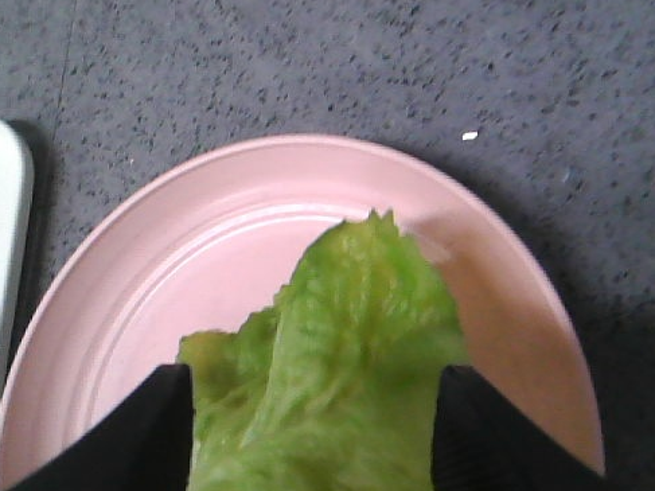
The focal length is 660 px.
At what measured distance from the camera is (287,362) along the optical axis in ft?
0.54

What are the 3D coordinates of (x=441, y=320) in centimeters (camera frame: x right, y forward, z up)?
(2.8, 16.6, -1.9)

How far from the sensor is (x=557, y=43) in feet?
0.77

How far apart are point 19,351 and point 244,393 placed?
4.01 inches

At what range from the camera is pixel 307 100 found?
262mm

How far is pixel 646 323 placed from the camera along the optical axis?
0.20 meters

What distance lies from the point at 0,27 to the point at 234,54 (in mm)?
144

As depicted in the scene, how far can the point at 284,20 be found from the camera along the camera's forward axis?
0.918ft

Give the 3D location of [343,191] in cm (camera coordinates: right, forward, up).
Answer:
(0.5, 22.3, 1.8)

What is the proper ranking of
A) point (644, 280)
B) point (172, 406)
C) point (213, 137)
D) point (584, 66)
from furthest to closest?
point (213, 137), point (584, 66), point (644, 280), point (172, 406)

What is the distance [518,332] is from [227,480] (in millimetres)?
89

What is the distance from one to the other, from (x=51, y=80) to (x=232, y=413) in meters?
0.22

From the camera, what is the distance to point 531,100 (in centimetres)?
23.1

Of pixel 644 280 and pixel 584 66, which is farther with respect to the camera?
pixel 584 66

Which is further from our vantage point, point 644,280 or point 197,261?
point 197,261

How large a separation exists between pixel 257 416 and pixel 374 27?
16.4 cm

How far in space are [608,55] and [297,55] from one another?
0.379ft

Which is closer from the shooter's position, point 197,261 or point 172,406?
point 172,406

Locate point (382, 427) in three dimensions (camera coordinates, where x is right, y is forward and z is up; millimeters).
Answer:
(13, 154, -42)

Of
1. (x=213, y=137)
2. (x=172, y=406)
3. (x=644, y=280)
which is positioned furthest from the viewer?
(x=213, y=137)

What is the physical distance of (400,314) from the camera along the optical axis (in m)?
0.17

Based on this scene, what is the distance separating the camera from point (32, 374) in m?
0.24

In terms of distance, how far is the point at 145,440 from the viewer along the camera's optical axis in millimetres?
90
